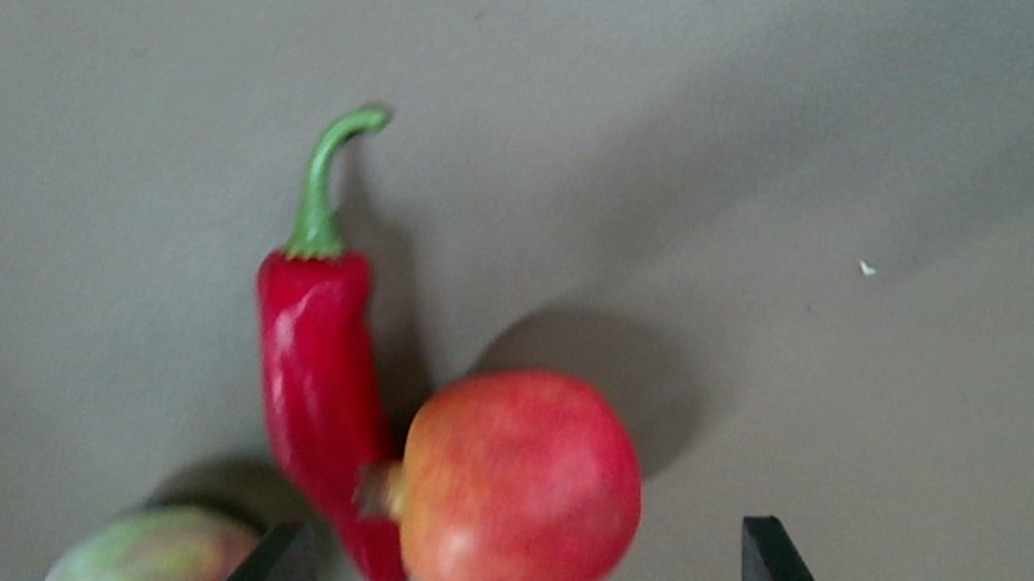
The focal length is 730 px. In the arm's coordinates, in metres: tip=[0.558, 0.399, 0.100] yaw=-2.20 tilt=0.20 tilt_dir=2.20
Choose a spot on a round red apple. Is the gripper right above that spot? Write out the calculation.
Round red apple: pixel (519, 488)
Where the gripper would land: (550, 412)
Gap right in the picture ≈ -0.007 m
Gap up in the picture ≈ -0.015 m
Picture right, in the arm's axes = (cos(yaw), sin(yaw)) = (cos(-2.20), sin(-2.20)) = (-0.589, -0.808)
Picture up, in the arm's axes = (-sin(yaw), cos(yaw)) = (0.808, -0.589)
Move = gap right * picture right + gap up * picture up = -0.007 * (-0.589, -0.808) + (-0.015) * (0.808, -0.589) = (-0.008, 0.014) m
Goal = tip + move = (0.558, 0.399) + (-0.008, 0.014) = (0.550, 0.413) m
Length of the move = sqrt((-0.008)^2 + 0.014^2) = 0.016 m
Lined up (within 0.02 m)? 0.016 < 0.02, so yes
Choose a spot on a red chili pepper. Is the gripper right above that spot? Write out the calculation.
Red chili pepper: pixel (321, 381)
Where the gripper would land: (550, 412)
Gap right in the picture ≈ -0.071 m
Gap up in the picture ≈ 0.007 m
Picture right, in the arm's axes = (cos(yaw), sin(yaw)) = (cos(-2.20), sin(-2.20)) = (-0.589, -0.808)
Picture up, in the arm's axes = (-sin(yaw), cos(yaw)) = (0.808, -0.589)
Move = gap right * picture right + gap up * picture up = -0.071 * (-0.589, -0.808) + 0.007 * (0.808, -0.589) = (0.047, 0.053) m
Goal = tip + move = (0.558, 0.399) + (0.047, 0.053) = (0.605, 0.452) m
Length of the move = sqrt(0.047^2 + 0.053^2) = 0.071 m
Lined up (within 0.02 m)? 0.071 >= 0.02, so no
